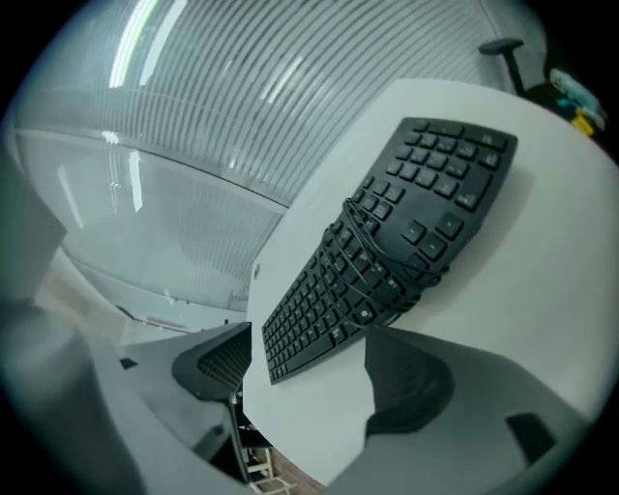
**What distance separates the surface at (316, 140) from the camera?**
12.3 inches

**Which one is farther, camera-wise: the surface at (330, 161) or the surface at (256, 276)?**
the surface at (256, 276)

**I'd like the distance from the camera to the surface at (243, 131).**
10.6 inches

**For this image, determine the depth of the surface at (287, 235).**
15.4 inches

**What's the distance to the surface at (259, 278) from the camera position?**
19.7 inches

**What's the depth of the surface at (368, 362) in this frame?**
3.0 inches

